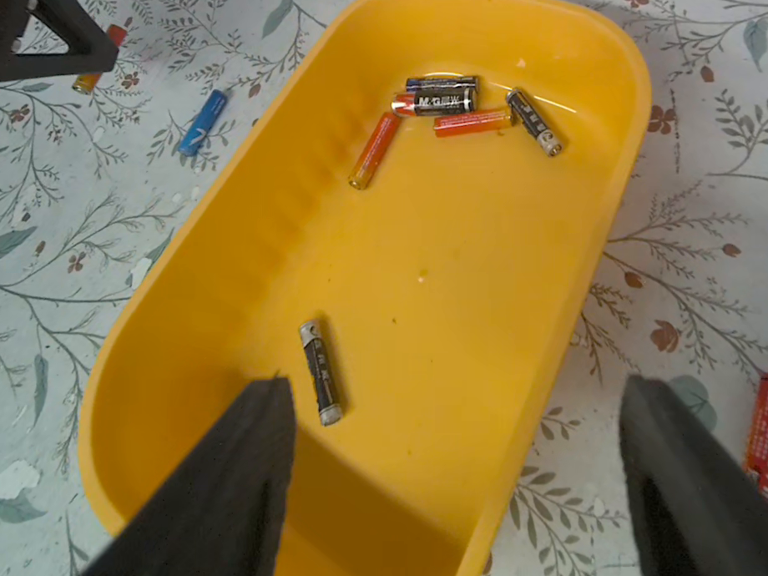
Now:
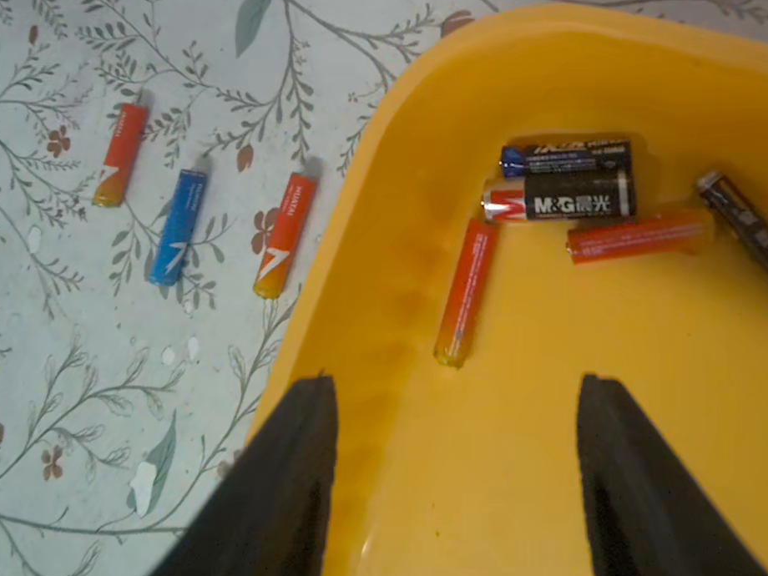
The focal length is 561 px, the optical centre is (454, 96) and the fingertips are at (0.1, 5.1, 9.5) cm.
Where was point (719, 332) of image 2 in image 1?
[506, 169]
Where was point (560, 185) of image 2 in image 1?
[434, 92]
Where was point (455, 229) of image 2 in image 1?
[374, 116]
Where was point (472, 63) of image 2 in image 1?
[385, 4]
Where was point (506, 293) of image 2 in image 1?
[396, 153]
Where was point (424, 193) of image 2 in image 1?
[356, 85]
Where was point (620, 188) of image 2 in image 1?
[465, 94]
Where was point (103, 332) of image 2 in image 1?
[134, 185]
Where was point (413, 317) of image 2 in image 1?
[341, 160]
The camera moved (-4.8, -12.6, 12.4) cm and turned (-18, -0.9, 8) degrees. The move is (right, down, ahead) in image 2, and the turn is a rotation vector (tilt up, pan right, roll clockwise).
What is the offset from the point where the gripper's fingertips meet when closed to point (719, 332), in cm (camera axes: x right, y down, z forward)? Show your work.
Match in image 1: (506, 169)
Lens distortion: small
Without the rotation = (506, 169) rotated by (18, 0.9, -8) degrees = (513, -17)
Disparity in y = -17 - 332 = -349 px
Pixels from centre = -17 - 96 = -113 px
Depth = (focal length * move down - pixels from centre * move ahead) / disparity = (561 * (-12.6) - (-113) * 12.4) / (-349) = (-7068.6 - (-1401.2)) / (-349) = -5667.4 / (-349) = 16.2 cm
Right of the camera ~ 7.7 cm
Down from the camera ~ 6.4 cm
From the fingertips = (right, down, depth) - fingertips = (7.7, 6.4, 16.2) - (0.1, 5.1, 9.5) = (7.6, 1.3, 6.7) cm
Is that point where the fingertips would close? no
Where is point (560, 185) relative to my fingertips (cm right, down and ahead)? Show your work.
Match in image 1: (434, 92)
Lens distortion: small
Without the rotation = (434, 92) rotated by (18, 0.9, -8) degrees = (429, -88)
Disparity in y = -88 - 185 = -273 px
Pixels from centre = -88 - 96 = -184 px
Depth = (focal length * move down - pixels from centre * move ahead) / disparity = (561 * (-12.6) - (-184) * 12.4) / (-273) = (-7068.6 - (-2281.6)) / (-273) = -4787 / (-273) = 17.5 cm
Right of the camera ~ 3.3 cm
Down from the camera ~ 2.6 cm
From the fingertips = (right, down, depth) - fingertips = (3.3, 2.6, 17.5) - (0.1, 5.1, 9.5) = (3.2, -2.5, 8.0) cm
Is that point where the fingertips would close? no
